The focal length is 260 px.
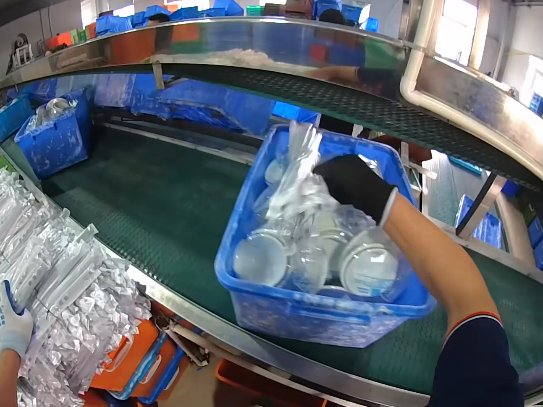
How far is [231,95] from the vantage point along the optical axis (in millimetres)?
928

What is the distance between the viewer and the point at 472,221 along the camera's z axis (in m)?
0.76

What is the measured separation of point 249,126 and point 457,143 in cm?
90.6

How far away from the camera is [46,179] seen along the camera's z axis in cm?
97.9

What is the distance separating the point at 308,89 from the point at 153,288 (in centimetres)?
65.8

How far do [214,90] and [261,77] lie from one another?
1.232 feet

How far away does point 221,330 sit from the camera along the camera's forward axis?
21.24 inches

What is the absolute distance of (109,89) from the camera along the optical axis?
1209 millimetres

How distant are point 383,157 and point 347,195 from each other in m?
0.42

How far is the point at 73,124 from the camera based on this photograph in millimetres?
910

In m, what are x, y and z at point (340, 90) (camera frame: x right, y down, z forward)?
(0.171, -0.278, 0.575)

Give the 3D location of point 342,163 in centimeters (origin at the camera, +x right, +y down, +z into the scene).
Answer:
(12.1, -6.8, 42.4)

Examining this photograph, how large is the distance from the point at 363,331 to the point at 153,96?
1355 mm

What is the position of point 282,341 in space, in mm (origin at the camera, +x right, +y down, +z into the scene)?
(29, 332, 556)

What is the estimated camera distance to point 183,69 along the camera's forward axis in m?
0.59

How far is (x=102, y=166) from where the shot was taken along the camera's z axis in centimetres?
107.0

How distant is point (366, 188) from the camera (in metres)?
0.38
